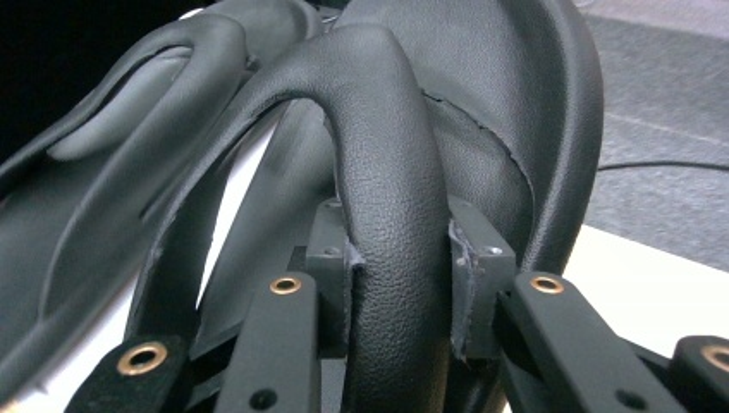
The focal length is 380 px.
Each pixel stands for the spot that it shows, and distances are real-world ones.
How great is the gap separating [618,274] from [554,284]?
0.993ft

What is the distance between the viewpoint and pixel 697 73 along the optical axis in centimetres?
109.3

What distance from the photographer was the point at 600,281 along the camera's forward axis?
31.2 centimetres

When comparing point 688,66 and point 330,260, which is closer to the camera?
point 330,260

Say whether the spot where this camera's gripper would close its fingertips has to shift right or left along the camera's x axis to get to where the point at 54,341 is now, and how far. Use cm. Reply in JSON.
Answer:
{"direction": "left", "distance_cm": 15.2}

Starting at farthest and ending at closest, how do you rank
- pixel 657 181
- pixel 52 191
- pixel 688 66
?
1. pixel 688 66
2. pixel 657 181
3. pixel 52 191

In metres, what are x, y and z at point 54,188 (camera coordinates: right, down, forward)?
(-0.171, -0.010, 0.205)

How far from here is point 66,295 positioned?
0.17 metres

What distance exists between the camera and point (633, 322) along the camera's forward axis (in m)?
0.29

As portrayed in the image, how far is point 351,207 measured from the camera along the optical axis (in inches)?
3.29

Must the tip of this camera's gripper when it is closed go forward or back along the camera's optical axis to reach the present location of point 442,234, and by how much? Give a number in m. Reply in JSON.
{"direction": "back", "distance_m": 0.029}

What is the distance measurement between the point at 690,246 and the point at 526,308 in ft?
3.73

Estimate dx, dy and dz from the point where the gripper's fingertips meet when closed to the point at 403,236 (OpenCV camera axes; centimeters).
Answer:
(0.0, 0.0, -3.3)

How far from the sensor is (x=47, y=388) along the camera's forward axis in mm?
175

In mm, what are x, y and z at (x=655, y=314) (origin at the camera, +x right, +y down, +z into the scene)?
(232, 86, 295)

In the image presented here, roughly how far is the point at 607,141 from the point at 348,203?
121.1 cm

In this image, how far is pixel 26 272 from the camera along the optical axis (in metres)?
0.19

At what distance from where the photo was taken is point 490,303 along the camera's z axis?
7.4cm

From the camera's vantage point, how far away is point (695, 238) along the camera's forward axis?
0.91 meters

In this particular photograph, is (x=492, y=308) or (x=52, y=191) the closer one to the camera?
(x=492, y=308)

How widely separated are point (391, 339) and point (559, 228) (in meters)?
0.05

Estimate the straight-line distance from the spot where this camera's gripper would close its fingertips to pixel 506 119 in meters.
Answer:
0.05

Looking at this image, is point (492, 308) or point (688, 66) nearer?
point (492, 308)

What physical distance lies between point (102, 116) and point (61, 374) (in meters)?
0.13

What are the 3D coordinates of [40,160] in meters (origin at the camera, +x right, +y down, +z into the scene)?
(-0.181, -0.025, 0.207)

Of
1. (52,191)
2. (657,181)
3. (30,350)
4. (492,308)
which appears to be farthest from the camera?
(657,181)

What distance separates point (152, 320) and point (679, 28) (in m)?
1.60
